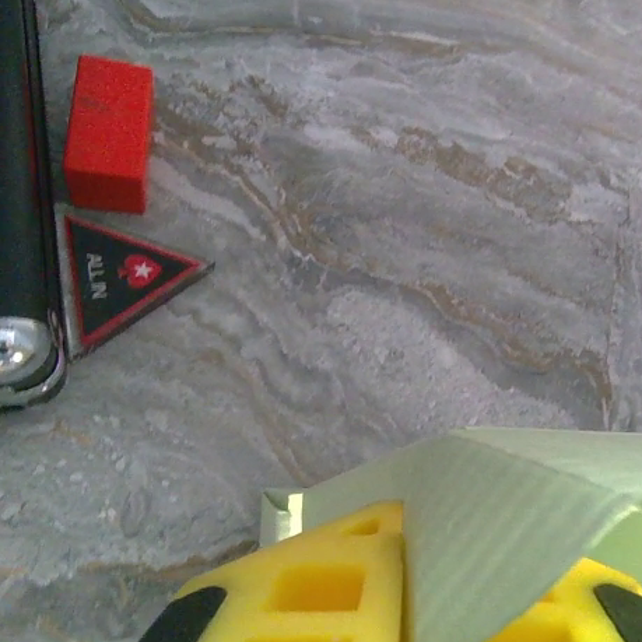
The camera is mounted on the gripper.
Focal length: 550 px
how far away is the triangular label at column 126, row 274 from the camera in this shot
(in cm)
It's about 23.2 cm away.
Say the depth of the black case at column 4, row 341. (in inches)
Around 6.2 in.
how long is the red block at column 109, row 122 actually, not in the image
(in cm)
It's about 6.5 cm long.
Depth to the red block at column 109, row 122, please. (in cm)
Roughly 22.9 cm.
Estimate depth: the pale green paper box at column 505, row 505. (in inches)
About 2.4 in.
